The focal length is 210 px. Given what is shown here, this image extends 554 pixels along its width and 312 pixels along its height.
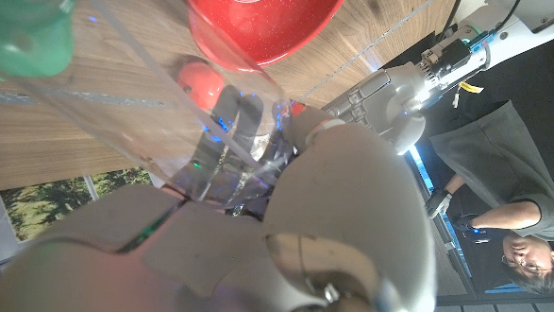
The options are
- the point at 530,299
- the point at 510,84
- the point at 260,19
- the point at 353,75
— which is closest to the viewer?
the point at 260,19

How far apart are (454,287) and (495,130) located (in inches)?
48.29

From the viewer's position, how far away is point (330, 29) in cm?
37.3

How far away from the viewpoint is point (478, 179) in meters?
1.23

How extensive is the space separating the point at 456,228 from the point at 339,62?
1769mm

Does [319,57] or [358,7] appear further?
[319,57]

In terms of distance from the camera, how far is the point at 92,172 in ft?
1.48

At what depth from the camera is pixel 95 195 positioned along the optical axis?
456mm

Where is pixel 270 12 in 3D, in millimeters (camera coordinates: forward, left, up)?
(262, 7, 157)

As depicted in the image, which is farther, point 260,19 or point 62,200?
point 62,200

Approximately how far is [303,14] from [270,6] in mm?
40

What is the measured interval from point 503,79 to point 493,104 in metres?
0.11

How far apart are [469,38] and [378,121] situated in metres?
0.16

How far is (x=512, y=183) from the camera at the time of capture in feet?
3.70

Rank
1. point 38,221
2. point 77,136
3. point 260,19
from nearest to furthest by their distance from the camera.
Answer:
point 260,19 < point 77,136 < point 38,221

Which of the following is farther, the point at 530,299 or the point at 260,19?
the point at 530,299

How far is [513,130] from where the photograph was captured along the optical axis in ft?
3.55

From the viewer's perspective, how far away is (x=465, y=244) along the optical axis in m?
1.55

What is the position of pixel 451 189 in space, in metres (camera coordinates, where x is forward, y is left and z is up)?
(1.531, -1.307, -0.234)

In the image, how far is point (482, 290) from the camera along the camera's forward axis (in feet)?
4.96

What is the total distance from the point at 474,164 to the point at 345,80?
3.768ft

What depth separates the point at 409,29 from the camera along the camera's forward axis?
0.53 metres

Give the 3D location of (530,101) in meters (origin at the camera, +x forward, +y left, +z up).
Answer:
(1.013, -1.244, 0.244)
